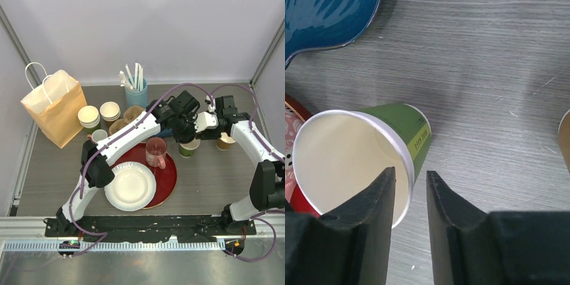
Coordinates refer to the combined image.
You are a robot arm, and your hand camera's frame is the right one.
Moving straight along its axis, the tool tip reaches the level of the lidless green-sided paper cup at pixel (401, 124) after 37 millimetres.
